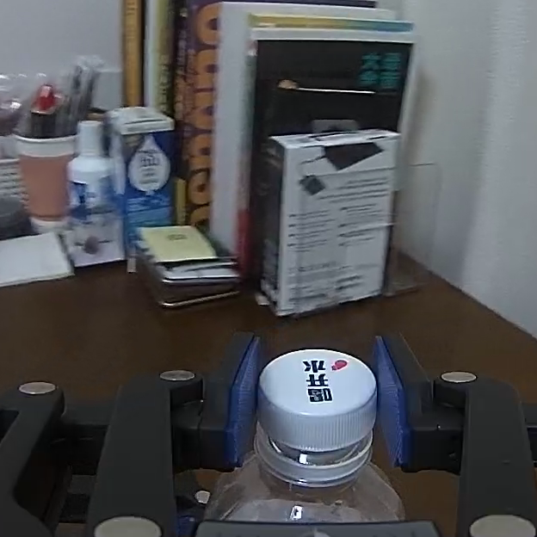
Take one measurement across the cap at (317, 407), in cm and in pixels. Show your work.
Actual size ≈ 2.3 cm
Endpoints: (317, 348), (317, 452)
Size in pixels = 452 − 348 = 104 px
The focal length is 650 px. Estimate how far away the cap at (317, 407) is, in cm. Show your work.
Distance = focal length × actual size / size in pixels = 650 × 2.3 / 104 = 14.4 cm
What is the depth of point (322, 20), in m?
0.55
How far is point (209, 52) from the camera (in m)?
0.56
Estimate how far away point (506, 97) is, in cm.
53.4
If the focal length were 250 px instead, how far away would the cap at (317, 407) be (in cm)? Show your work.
Distance = focal length × actual size / size in pixels = 250 × 2.3 / 104 = 5.5 cm
